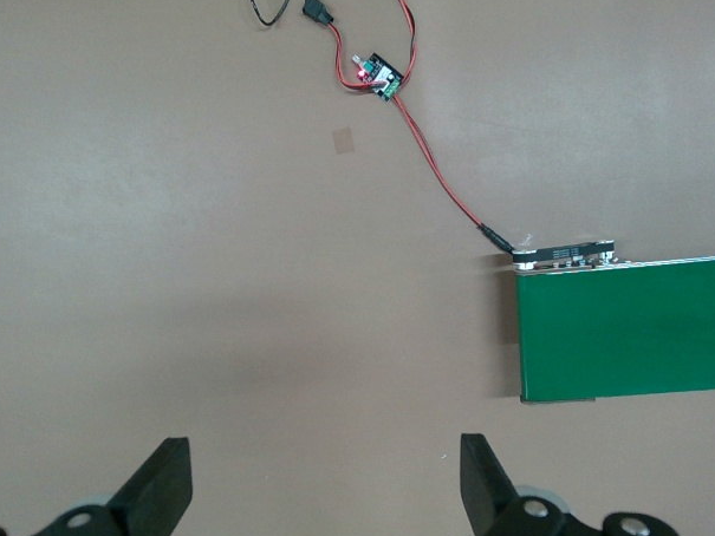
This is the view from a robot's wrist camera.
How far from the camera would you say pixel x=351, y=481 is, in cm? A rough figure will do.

Roughly 63 cm.

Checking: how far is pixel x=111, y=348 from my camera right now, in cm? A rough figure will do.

I'd estimate 63 cm.

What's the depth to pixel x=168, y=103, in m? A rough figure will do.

It's about 0.58 m away.

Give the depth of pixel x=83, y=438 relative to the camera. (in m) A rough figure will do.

0.65 m or so.

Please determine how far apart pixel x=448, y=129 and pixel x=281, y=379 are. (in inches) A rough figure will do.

15 in or so.

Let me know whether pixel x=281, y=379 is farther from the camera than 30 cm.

Yes.

